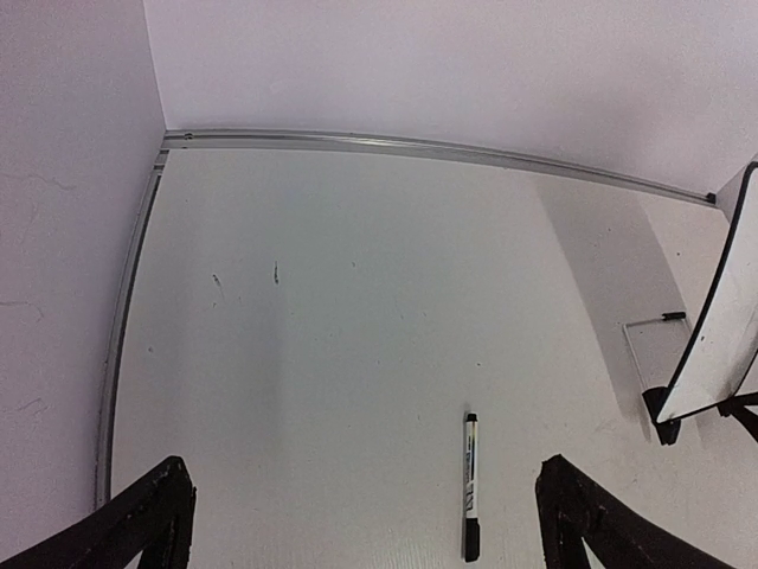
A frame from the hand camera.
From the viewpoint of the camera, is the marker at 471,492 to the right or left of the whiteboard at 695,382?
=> Left.
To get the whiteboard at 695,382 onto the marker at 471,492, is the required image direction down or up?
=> Down.
